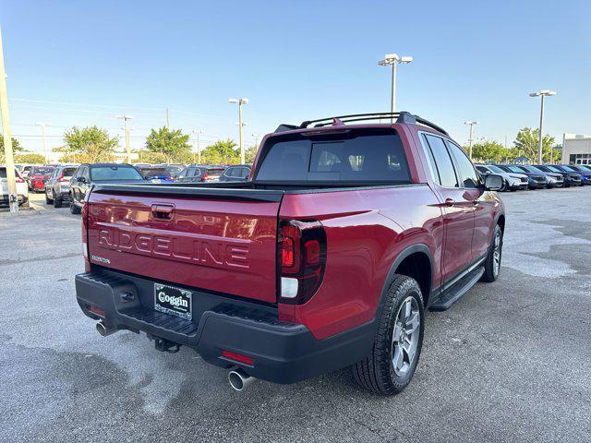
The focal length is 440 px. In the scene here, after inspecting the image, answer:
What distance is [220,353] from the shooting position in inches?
93.2

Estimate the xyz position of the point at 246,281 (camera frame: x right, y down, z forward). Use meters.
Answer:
(-0.27, 0.32, 2.37)

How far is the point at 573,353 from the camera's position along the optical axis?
3.75 m

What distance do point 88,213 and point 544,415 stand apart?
345 centimetres

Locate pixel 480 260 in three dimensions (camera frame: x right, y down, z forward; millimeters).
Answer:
(2167, 459, 5137)

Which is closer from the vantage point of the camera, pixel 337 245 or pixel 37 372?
pixel 337 245

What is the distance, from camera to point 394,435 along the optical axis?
2582mm

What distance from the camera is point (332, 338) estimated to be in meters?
2.40

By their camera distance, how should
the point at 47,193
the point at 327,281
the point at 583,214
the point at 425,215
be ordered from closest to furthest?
the point at 327,281 < the point at 425,215 < the point at 583,214 < the point at 47,193

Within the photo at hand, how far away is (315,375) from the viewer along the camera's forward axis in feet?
7.75

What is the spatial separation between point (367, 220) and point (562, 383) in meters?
2.04

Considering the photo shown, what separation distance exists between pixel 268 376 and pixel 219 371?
1.27 metres

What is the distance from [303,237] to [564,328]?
351 centimetres

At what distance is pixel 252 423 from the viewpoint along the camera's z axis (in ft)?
8.87

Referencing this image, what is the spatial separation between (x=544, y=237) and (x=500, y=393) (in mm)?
8047

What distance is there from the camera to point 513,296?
5379 mm

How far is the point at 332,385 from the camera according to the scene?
10.4 feet

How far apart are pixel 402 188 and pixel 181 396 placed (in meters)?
2.11

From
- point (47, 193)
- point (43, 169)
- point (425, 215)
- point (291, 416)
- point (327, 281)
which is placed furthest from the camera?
point (43, 169)

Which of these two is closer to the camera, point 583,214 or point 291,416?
point 291,416

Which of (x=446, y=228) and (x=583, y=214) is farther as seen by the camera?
(x=583, y=214)

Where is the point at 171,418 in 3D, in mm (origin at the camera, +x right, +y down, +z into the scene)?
(-779, 1237, 2754)

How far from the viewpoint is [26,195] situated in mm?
16562
